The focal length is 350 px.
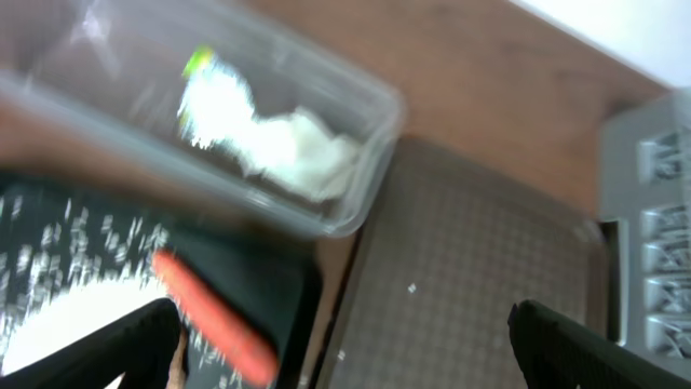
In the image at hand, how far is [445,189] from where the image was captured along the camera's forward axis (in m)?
0.394

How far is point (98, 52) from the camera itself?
12.81 inches

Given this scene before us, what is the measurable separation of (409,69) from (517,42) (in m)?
0.197

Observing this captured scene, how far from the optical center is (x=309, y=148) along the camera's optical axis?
32.7cm

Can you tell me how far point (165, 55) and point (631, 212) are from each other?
558 mm

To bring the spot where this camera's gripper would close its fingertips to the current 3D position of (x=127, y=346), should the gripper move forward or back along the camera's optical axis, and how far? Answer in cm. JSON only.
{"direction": "back", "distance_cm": 2.3}

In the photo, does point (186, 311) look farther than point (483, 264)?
No

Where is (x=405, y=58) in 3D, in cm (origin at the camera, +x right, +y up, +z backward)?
(7.2, 16.9, -43.6)

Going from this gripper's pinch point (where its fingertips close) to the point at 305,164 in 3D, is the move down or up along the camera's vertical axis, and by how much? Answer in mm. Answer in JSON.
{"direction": "up", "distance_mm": 60}

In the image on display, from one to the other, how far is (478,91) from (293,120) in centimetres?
26.2

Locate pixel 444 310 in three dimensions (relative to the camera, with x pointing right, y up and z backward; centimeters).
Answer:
(9.7, -11.7, -35.3)

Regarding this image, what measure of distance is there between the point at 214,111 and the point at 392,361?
0.910 ft

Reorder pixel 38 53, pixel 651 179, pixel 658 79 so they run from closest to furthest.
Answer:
pixel 38 53, pixel 651 179, pixel 658 79

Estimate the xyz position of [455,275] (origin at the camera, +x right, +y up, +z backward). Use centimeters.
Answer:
(11.2, -8.5, -36.8)

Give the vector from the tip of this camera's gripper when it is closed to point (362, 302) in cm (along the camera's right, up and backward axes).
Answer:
(1.4, -6.8, -23.7)

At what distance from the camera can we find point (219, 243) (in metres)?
0.309

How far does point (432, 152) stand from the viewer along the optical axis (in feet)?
1.320

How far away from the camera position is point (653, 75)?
58.0 cm

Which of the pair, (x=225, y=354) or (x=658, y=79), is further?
(x=658, y=79)

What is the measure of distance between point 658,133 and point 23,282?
0.680 meters

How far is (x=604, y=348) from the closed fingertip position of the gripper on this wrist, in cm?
5.8

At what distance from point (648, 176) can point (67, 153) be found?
62.7cm

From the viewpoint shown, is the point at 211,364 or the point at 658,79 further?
the point at 658,79

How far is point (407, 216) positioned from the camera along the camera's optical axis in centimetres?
37.1

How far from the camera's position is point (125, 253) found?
28.6 centimetres

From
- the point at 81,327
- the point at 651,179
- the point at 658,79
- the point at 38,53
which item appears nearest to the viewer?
the point at 81,327

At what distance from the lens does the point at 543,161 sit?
0.454 meters
